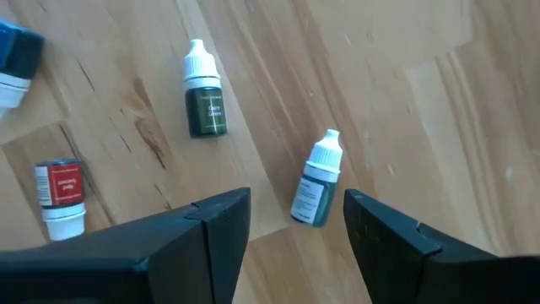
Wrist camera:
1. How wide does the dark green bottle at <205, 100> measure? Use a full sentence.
The dark green bottle at <205, 100> is roughly 1.9cm across.
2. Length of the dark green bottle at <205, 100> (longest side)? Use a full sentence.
Judging from the image, the dark green bottle at <205, 100> is about 5.2cm long.
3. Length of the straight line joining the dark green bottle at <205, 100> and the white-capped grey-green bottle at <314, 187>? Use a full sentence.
The actual distance between the dark green bottle at <205, 100> and the white-capped grey-green bottle at <314, 187> is close to 6.7cm.
